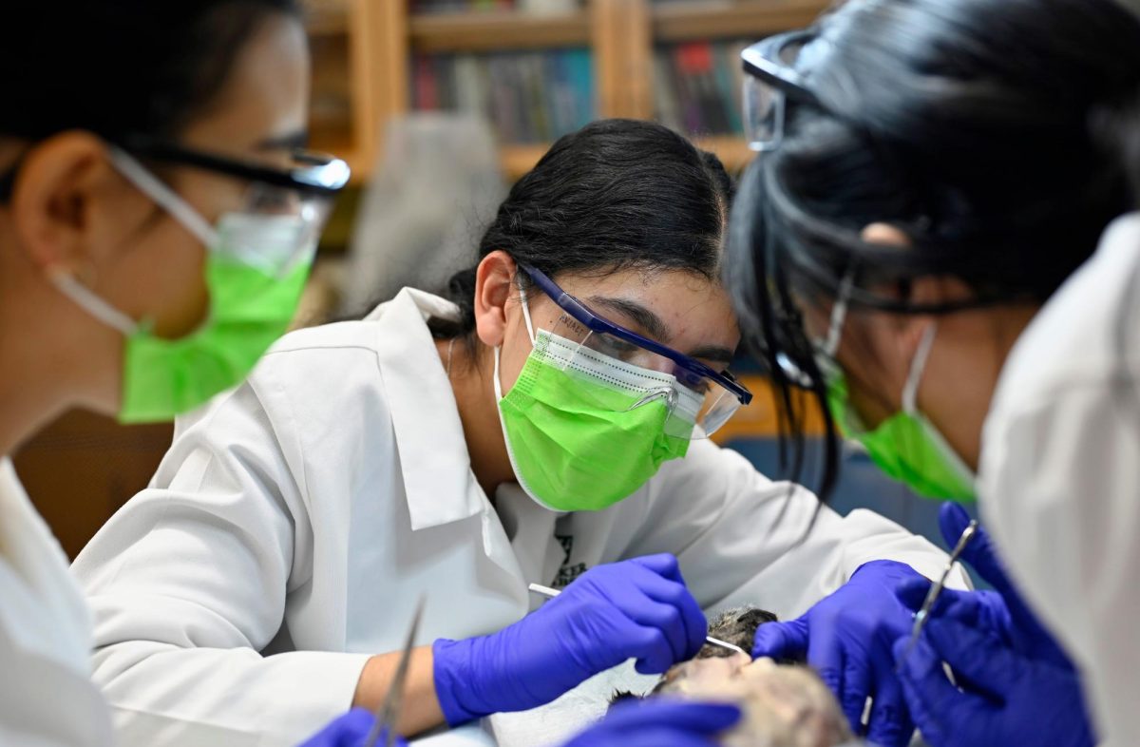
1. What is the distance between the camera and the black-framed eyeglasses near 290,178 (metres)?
Approximately 0.878 metres.
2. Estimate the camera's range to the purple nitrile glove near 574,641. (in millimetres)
Maybe 1059 millimetres.
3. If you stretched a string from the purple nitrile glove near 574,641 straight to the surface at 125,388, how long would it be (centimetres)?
They're about 33.6 centimetres apart.
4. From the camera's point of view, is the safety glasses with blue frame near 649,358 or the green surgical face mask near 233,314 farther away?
The safety glasses with blue frame is further away.
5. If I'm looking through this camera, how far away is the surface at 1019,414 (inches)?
Roughly 31.2 inches from the viewpoint.
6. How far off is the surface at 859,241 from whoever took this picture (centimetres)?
The depth is 87.3 centimetres.
